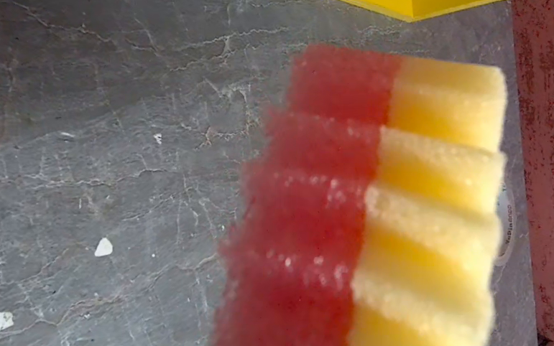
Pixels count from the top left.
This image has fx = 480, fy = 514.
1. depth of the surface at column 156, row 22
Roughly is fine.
27 cm
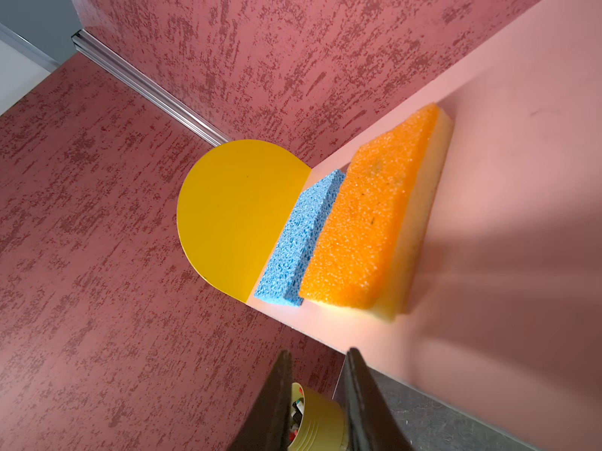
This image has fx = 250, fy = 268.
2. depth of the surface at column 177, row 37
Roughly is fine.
48 cm
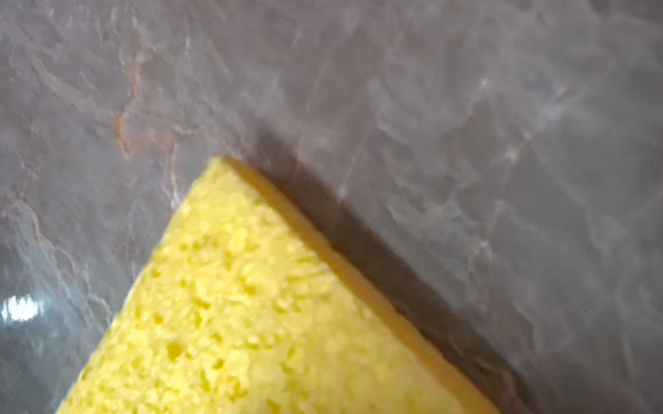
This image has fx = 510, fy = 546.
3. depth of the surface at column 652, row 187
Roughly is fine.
9 cm
